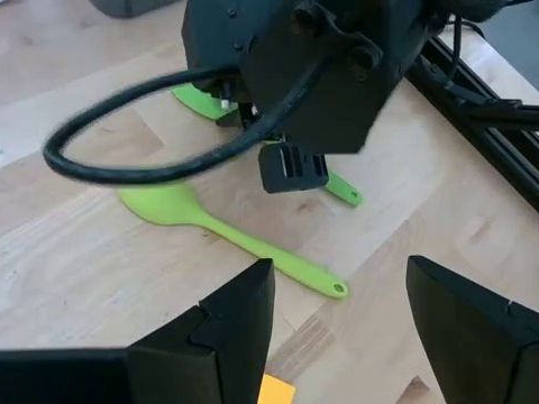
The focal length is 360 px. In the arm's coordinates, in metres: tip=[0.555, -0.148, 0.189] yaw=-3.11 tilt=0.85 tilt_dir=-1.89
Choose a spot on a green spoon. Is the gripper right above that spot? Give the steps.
Green spoon: pixel (164, 205)
Spot straight below the gripper: (228, 331)
Gap right in the image ≈ -0.057 m
Gap up in the image ≈ 0.092 m
Image right, in the arm's axes = (cos(yaw), sin(yaw)) = (cos(-3.11), sin(-3.11)) = (-1.000, -0.032)
Image up, in the arm's axes = (-sin(yaw), cos(yaw)) = (0.032, -1.000)
Move = gap right × image right + gap up × image up = -0.057 × (-1.000, -0.032) + 0.092 × (0.032, -1.000) = (0.060, -0.090) m
Target = tip + move = (0.555, -0.148) + (0.060, -0.090) = (0.615, -0.238) m
Distance to move = √(0.060² + (-0.090)²) = 0.108 m
Lined up (within 0.02 m)? 0.108 ≥ 0.02, so no
